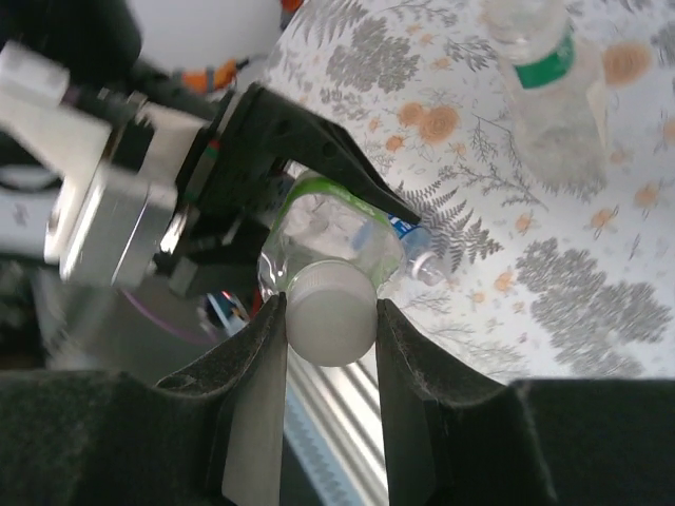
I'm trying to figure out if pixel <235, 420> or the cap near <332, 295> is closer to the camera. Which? pixel <235, 420>
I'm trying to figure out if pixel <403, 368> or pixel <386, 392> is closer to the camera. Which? pixel <403, 368>
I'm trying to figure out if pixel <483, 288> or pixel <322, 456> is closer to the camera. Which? pixel <483, 288>
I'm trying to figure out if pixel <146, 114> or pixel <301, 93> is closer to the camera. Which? pixel <146, 114>
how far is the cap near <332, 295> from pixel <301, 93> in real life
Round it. approximately 55 centimeters
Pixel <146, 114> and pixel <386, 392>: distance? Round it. approximately 11 centimeters
